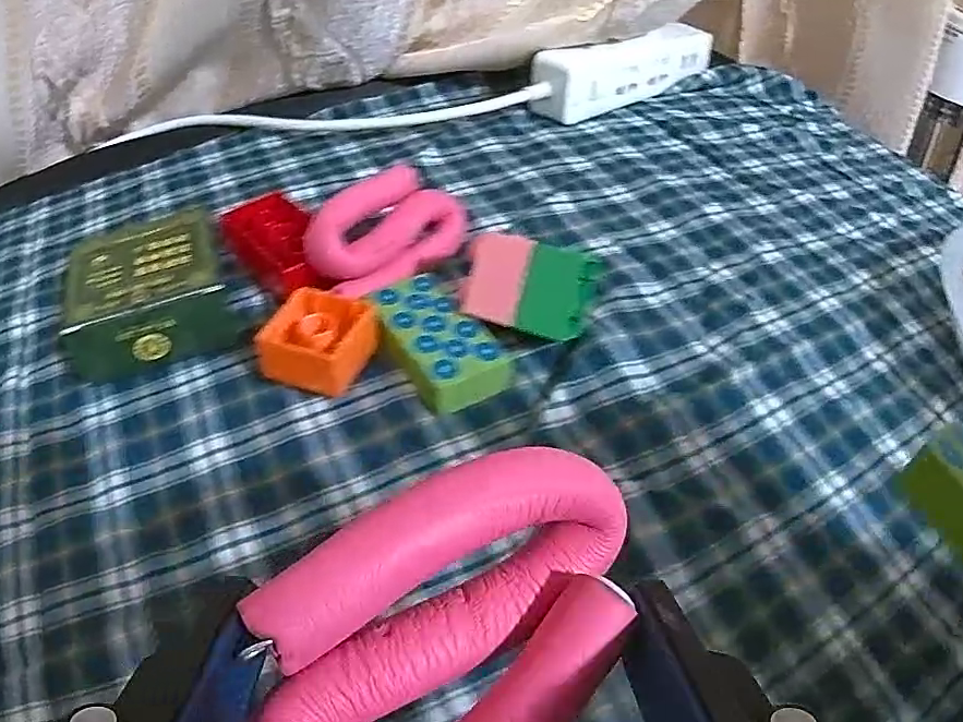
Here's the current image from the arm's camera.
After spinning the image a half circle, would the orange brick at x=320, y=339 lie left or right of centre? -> right
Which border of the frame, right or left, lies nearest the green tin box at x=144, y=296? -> left
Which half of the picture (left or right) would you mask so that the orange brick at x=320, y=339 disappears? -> left
